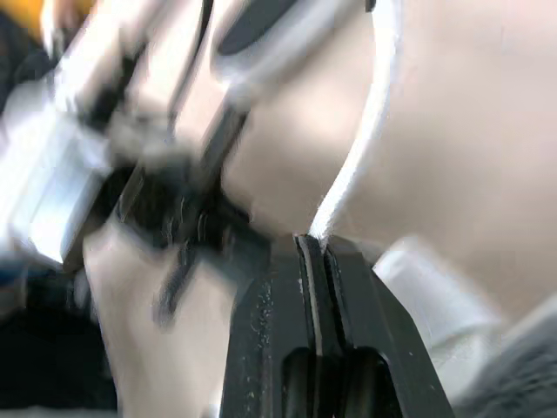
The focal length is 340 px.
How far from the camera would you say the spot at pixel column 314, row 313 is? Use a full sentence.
The camera depth at the spot at pixel column 314, row 313 is 6.2cm.
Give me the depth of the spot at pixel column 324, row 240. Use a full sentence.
The spot at pixel column 324, row 240 appears at a camera distance of 8.4cm.
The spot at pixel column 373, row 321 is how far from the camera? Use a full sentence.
The spot at pixel column 373, row 321 lies at roughly 6.1cm from the camera.
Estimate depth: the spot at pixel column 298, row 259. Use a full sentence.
From the lens, the spot at pixel column 298, row 259 is about 7.3cm away.
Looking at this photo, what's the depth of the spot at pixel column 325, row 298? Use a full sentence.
The camera is separated from the spot at pixel column 325, row 298 by 6.5cm.
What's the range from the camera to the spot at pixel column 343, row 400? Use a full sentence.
From the lens, the spot at pixel column 343, row 400 is about 6.1cm away.
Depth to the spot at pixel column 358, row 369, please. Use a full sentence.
The camera sees the spot at pixel column 358, row 369 at a depth of 5.8cm.
